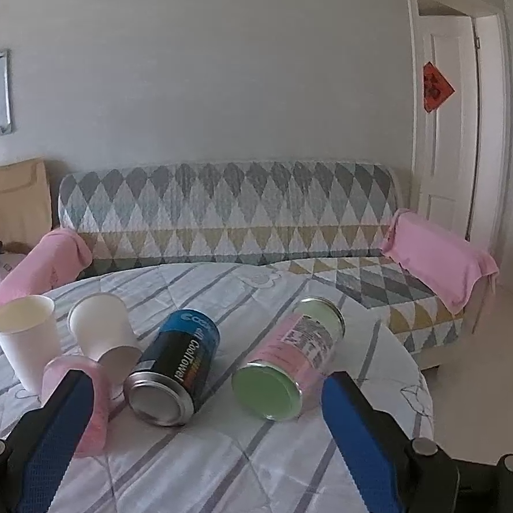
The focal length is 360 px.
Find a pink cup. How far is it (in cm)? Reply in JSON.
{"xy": [92, 442], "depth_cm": 25.8}
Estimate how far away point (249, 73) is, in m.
1.46
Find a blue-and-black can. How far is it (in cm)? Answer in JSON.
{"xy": [165, 384], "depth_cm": 28.1}
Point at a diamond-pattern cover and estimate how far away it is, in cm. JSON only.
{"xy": [242, 212], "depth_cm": 150.9}
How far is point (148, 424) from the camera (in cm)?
30.4
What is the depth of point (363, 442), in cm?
8.2
